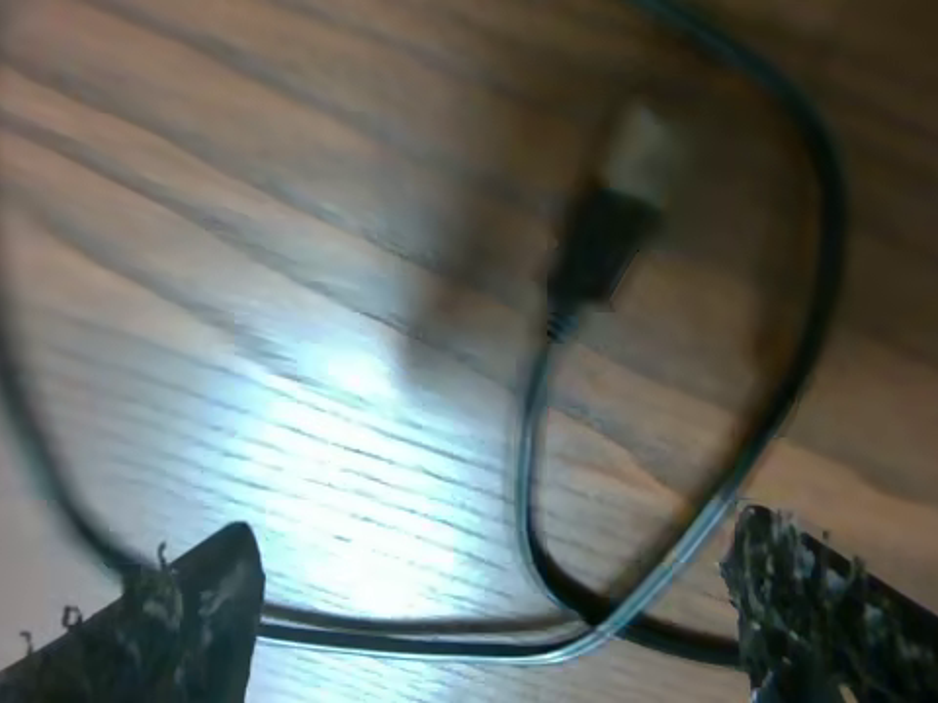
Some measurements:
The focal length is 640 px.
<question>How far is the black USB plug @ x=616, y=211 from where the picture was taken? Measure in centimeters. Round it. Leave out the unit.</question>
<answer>12</answer>
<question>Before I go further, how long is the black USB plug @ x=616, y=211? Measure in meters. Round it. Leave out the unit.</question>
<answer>0.04</answer>
